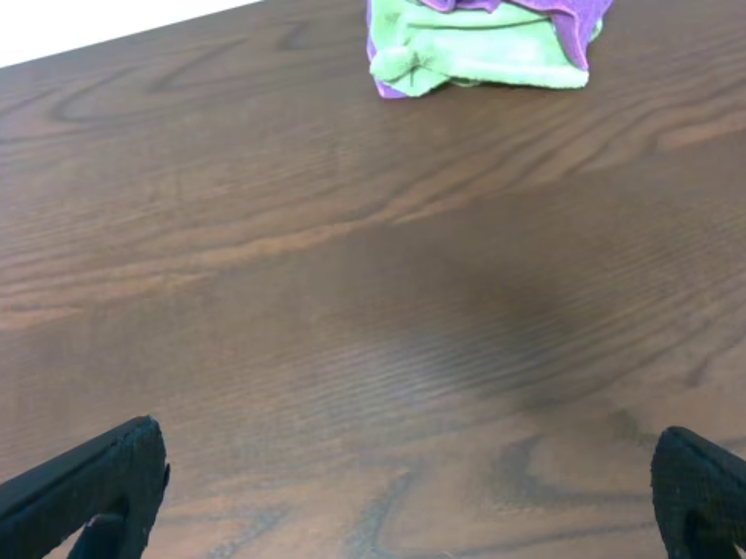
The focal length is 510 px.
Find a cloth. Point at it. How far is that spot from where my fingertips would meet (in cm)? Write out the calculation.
Where the fingertips would meet: pixel (403, 462), depth: about 9.5 cm
Cloth: pixel (462, 47), depth: about 41.2 cm
Forward = object depth - fingertip depth = 41.2 - 9.5 = 31.7 cm
Right of the fingertips: about 4.8 cm
Down from the fingertips: about -22.4 cm
Total distance = sqrt(forward^2 + right^2 + down^2) = sqrt(31.7^2 + 4.8^2 + (-22.4)^2) = 39.1 cm
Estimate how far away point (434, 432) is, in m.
0.313
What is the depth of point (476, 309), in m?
0.351
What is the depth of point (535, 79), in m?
0.428
